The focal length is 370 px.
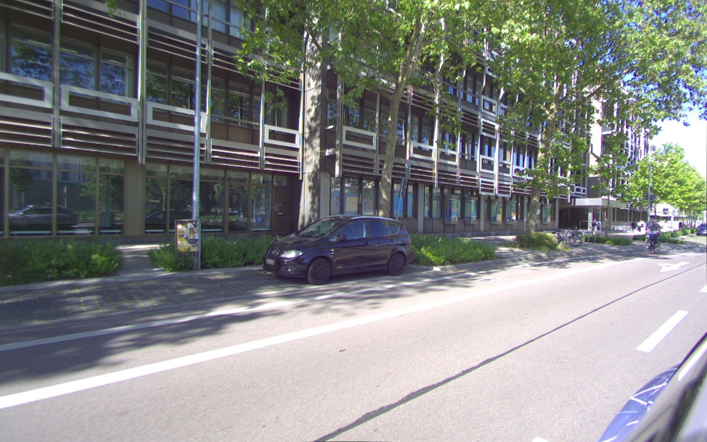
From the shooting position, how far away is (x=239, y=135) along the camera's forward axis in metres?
17.4

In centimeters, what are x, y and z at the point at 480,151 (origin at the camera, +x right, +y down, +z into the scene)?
(903, -426, 2499)

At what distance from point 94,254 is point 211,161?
8190mm

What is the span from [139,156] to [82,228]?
336 cm

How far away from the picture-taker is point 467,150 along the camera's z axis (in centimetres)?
2716

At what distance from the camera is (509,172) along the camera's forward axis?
27833 millimetres

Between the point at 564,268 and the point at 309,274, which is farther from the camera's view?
the point at 564,268

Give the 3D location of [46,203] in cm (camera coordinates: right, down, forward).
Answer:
(-1072, -46, 1298)

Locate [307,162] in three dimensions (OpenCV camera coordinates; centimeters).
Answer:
(-204, -260, 1819)

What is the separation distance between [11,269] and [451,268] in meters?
10.9

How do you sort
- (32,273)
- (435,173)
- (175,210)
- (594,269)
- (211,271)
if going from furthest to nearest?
(175,210) > (435,173) > (594,269) > (211,271) > (32,273)

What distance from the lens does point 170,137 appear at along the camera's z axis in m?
14.4

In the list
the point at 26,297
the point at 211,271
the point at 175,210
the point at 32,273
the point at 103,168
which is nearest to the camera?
the point at 26,297

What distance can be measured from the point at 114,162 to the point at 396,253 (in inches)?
479

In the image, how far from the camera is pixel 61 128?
12340mm

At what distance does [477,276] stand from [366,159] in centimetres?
948

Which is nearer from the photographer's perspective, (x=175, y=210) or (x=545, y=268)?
(x=545, y=268)

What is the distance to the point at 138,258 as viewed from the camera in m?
10.8

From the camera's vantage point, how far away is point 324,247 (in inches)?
335

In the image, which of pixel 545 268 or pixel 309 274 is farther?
pixel 545 268

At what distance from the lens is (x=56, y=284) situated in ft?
23.0

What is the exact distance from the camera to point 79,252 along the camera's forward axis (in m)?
7.95

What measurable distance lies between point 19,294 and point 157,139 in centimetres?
992
